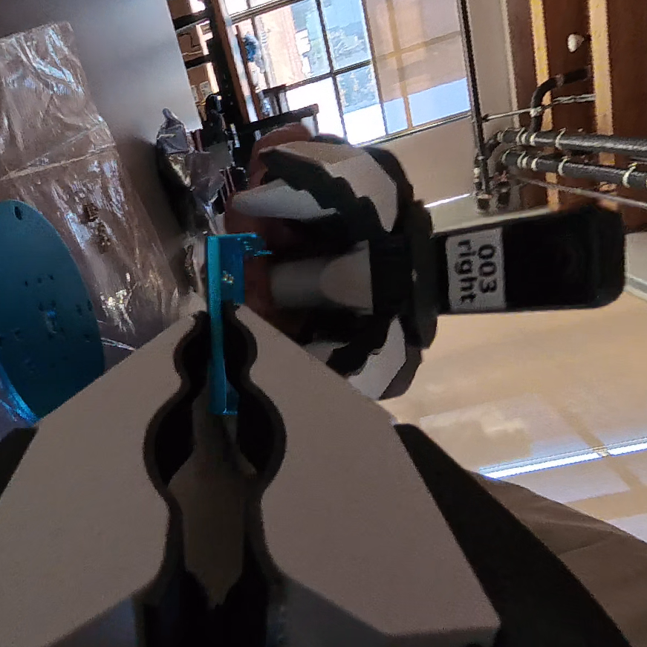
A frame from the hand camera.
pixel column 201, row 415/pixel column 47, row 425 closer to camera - pixel column 47, row 425
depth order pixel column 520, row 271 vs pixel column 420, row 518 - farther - pixel column 520, row 271
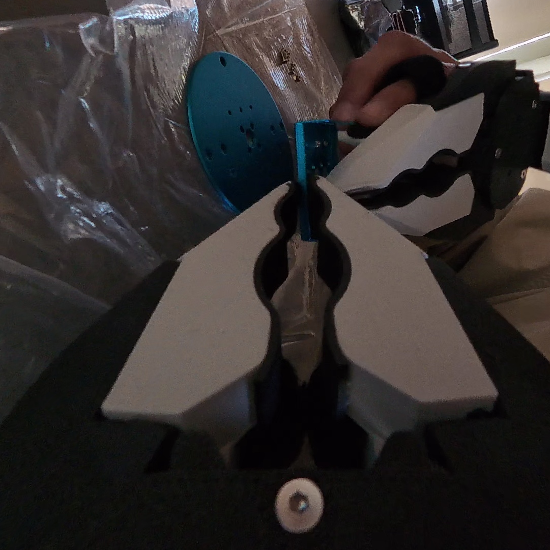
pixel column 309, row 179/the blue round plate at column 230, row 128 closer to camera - pixel column 309, row 179
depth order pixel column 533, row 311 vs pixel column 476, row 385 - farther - pixel column 533, row 311
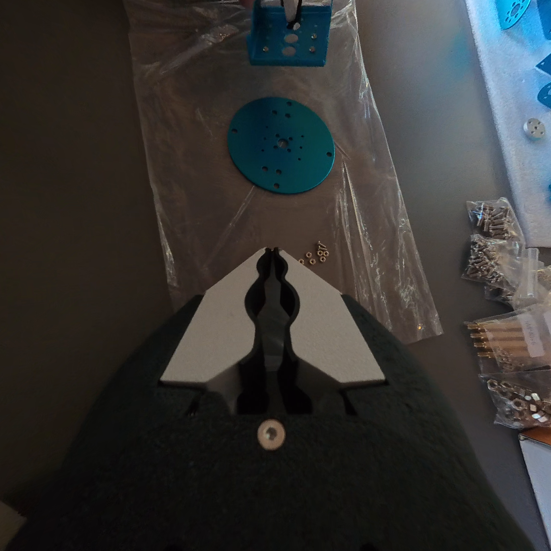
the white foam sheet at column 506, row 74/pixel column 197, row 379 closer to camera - pixel column 197, row 379
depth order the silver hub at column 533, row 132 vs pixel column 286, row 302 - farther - the silver hub at column 533, row 132
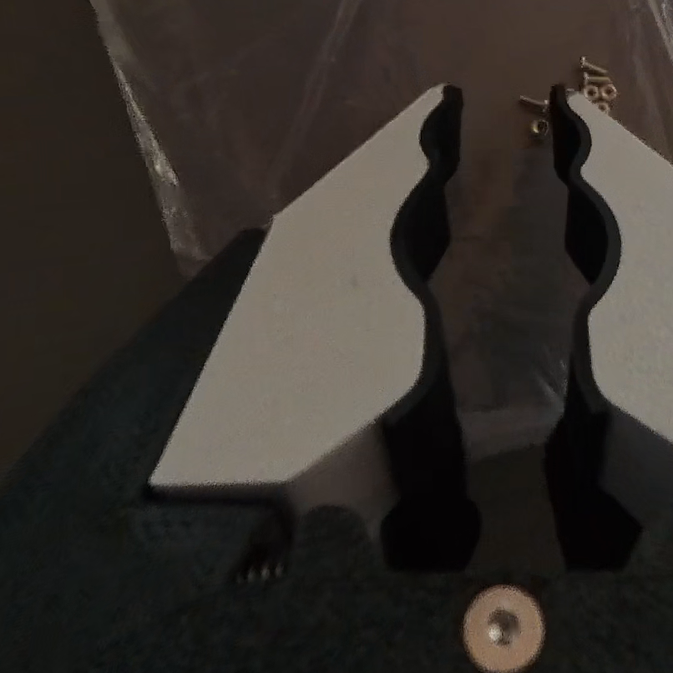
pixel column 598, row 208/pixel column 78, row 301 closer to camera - pixel column 598, row 208
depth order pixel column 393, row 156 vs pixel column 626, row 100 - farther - pixel column 626, row 100
